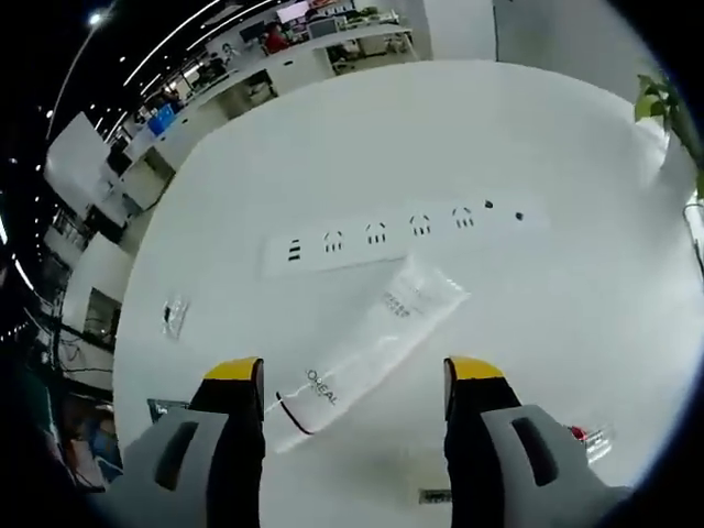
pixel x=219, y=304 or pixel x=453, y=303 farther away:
pixel x=219, y=304
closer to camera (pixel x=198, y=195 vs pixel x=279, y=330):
pixel x=279, y=330
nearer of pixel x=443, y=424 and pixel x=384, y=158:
pixel x=443, y=424
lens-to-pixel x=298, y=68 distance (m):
1.33
